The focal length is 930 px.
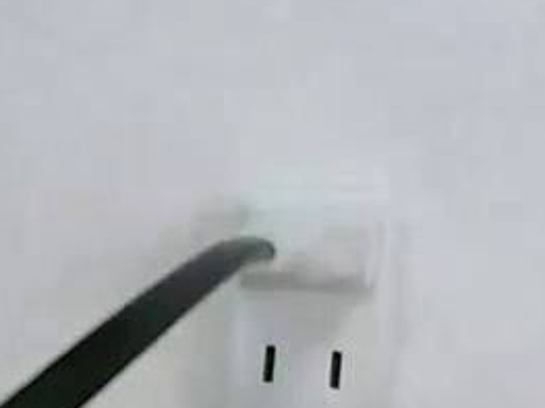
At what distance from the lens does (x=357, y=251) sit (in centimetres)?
16.9

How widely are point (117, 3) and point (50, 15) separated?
0.59 inches

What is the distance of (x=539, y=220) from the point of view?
0.18 metres

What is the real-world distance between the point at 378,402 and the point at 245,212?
0.04 m

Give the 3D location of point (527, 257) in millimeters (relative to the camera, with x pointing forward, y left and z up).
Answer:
(182, -49, -10)

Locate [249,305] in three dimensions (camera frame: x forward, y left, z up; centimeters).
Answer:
(17.4, 0.4, -1.9)

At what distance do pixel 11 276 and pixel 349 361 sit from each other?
7.7 cm

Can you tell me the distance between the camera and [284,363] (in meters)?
0.17

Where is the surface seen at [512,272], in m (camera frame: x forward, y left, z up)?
(0.182, -0.046, -0.013)

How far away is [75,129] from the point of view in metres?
0.20

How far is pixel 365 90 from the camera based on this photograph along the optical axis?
7.51 inches

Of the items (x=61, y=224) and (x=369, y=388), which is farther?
(x=61, y=224)

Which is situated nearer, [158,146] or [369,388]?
[369,388]

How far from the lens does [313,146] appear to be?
0.627ft

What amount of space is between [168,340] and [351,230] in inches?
1.86

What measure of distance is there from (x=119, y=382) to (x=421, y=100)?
0.08 metres

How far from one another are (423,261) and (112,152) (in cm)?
6.9

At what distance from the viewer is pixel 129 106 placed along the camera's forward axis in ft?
0.65

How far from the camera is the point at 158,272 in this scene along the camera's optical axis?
19.4cm

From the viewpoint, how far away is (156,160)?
19.7cm

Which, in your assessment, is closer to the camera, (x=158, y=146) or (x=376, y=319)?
(x=376, y=319)
